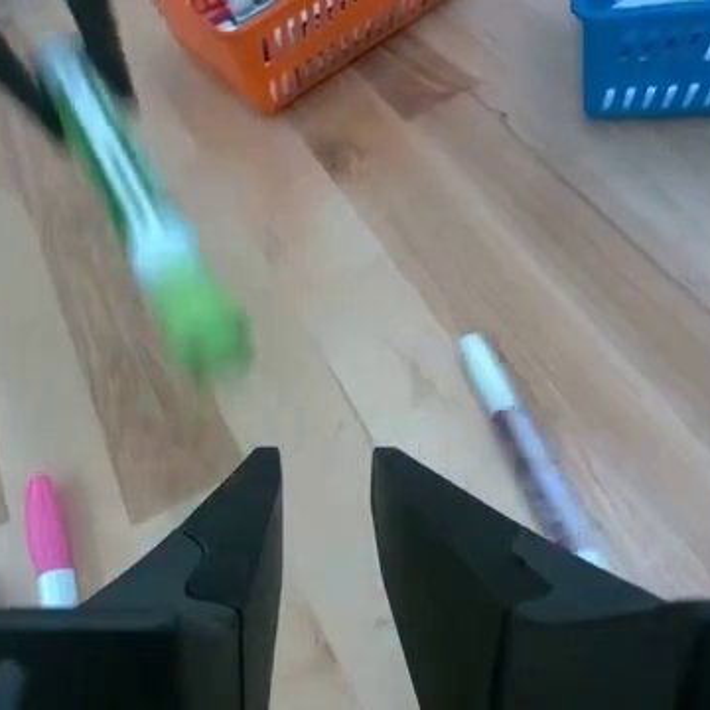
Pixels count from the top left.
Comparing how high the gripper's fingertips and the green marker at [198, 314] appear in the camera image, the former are lower.
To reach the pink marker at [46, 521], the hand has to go left.
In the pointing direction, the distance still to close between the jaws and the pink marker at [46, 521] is 4 in.
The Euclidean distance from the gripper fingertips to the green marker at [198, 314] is 2 in.
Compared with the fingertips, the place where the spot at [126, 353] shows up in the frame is higher.
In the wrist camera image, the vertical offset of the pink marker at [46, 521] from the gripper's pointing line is 3 in down.
